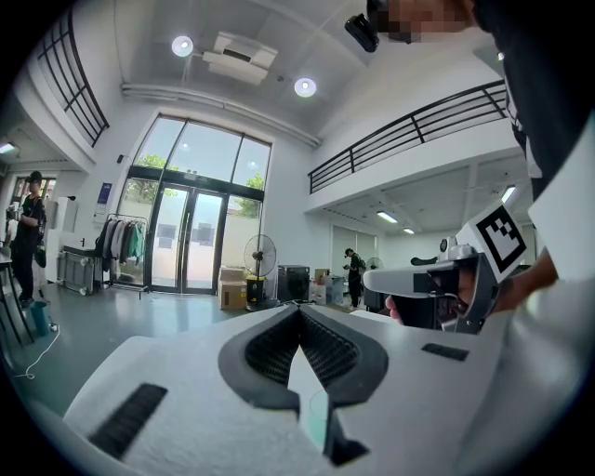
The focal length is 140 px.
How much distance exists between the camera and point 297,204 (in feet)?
14.210

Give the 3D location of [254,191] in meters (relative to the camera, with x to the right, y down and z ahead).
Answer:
(-1.251, -1.304, 3.815)

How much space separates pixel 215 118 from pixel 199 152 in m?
1.179

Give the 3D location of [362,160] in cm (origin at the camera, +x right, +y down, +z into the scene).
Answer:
(156.5, -186.5, 301.3)

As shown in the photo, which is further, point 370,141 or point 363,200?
point 363,200

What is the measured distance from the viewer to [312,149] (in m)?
4.813

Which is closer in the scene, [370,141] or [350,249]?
[370,141]

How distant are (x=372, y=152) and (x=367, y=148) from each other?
209mm

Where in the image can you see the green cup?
(318, 421)

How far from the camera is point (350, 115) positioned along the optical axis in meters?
3.320

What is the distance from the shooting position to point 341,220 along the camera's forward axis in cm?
540.4

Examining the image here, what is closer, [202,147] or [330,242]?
[202,147]

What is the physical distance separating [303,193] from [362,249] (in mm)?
3747

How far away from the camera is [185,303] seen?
7.226 ft

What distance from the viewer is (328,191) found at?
3609mm

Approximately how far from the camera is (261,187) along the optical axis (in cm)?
401.1

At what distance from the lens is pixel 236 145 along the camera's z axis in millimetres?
3647

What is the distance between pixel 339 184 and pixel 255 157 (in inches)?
107.86
